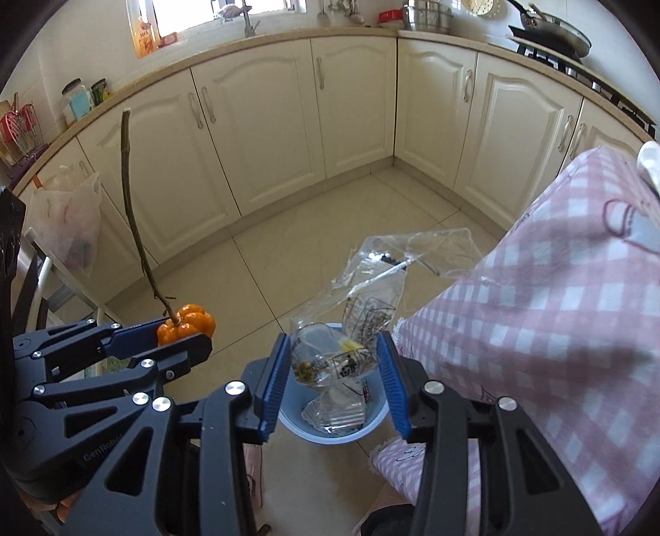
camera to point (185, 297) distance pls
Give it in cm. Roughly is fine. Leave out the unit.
90
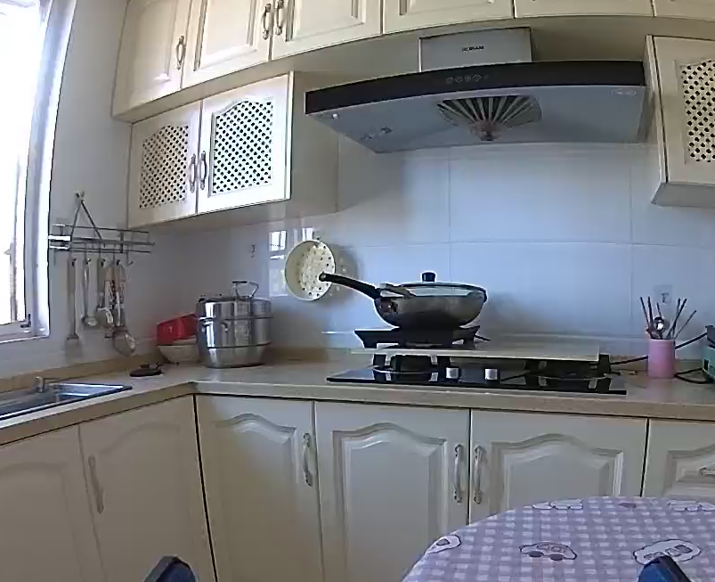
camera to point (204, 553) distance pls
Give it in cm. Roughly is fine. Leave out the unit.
150
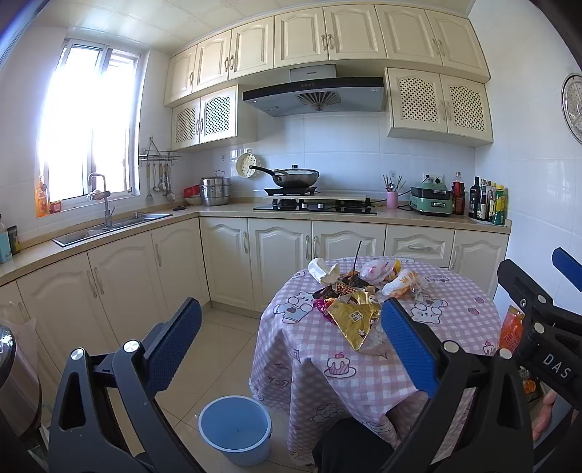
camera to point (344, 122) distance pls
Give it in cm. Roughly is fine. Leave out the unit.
155
